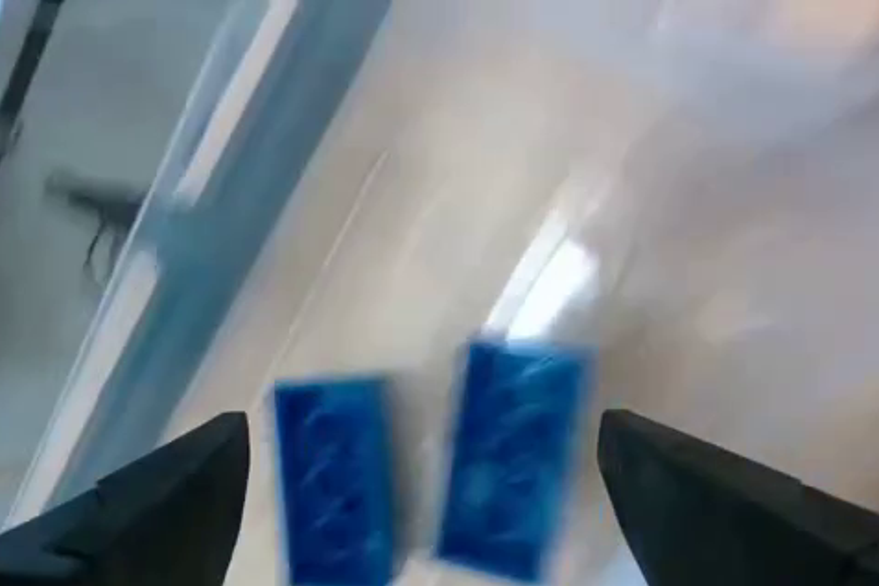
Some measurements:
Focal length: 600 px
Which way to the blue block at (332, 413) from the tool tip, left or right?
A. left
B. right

A. left

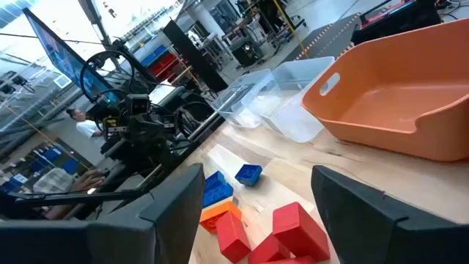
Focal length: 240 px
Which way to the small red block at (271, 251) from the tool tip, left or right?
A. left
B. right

B. right

